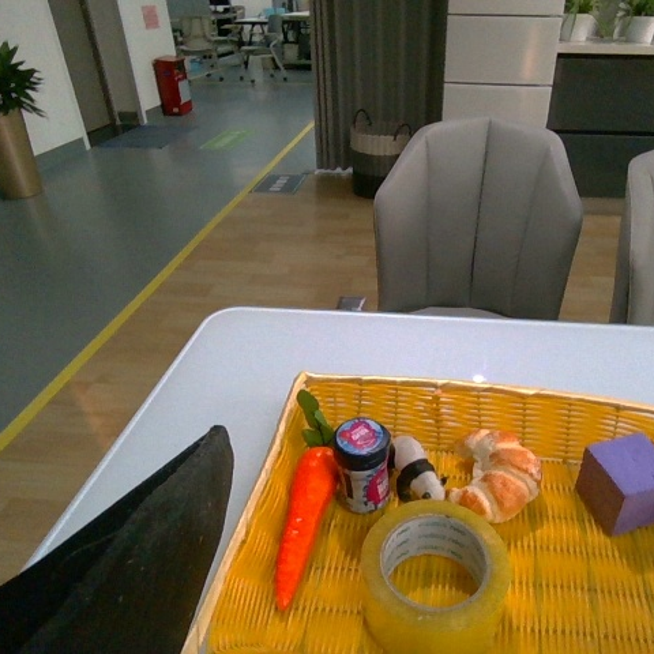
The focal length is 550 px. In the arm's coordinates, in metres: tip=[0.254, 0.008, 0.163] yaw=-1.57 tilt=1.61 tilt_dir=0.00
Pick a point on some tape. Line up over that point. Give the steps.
Tape: at (431, 620)
Spot straight below the gripper: below the picture
Gap right in the picture ≈ 0.023 m
Gap up in the picture ≈ 0.150 m
Picture right, in the arm's axes = (cos(yaw), sin(yaw)) = (cos(-1.57), sin(-1.57)) = (0.001, -1.000)
Picture up, in the arm's axes = (-sin(yaw), cos(yaw)) = (1.000, 0.001)
Move = gap right · picture right + gap up · picture up = 0.023 · (0.001, -1.000) + 0.150 · (1.000, 0.001) = (0.150, -0.023) m
Target = tip + move = (0.254, 0.008) + (0.150, -0.023) = (0.404, -0.015) m
Length of the move = √(0.150² + (-0.023)²) = 0.152 m
Already lined up (within 0.02 m)? 0.152 ≥ 0.02, so no
